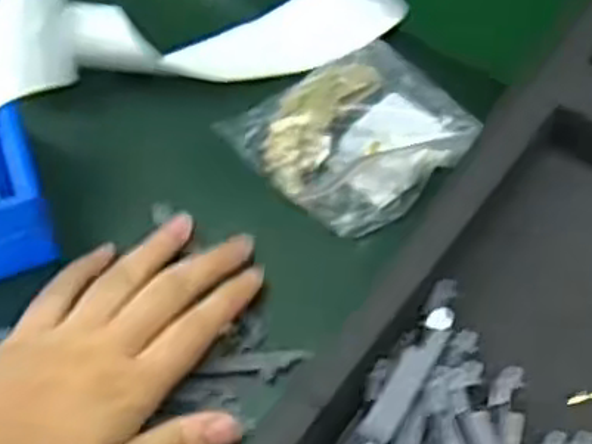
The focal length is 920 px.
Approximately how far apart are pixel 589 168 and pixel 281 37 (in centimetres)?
26.3

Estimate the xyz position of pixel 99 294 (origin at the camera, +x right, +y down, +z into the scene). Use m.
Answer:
(-0.090, 0.034, 0.439)

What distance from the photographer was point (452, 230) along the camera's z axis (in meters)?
0.28

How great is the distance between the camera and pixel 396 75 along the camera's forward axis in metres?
0.52

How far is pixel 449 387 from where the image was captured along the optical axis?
259 mm

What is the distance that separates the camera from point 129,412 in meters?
0.41

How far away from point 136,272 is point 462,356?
217mm

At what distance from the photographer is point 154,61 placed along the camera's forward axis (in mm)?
522

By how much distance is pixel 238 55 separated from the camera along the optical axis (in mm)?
532

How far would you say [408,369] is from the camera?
26.4 centimetres

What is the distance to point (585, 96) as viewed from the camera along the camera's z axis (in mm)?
299

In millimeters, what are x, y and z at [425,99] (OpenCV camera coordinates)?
(73, -69, 515)

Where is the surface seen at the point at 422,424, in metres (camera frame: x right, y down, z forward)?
(0.036, 0.057, 0.259)

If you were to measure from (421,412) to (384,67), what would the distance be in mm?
297

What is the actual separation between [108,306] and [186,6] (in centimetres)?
23.3

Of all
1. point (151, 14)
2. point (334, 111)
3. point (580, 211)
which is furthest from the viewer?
point (151, 14)

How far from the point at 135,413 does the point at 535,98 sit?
0.22 m

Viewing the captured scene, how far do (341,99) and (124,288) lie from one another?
0.15 metres

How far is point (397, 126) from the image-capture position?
0.50 m

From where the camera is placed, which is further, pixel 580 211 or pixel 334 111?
pixel 334 111

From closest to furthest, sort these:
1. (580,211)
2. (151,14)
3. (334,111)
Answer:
(580,211)
(334,111)
(151,14)
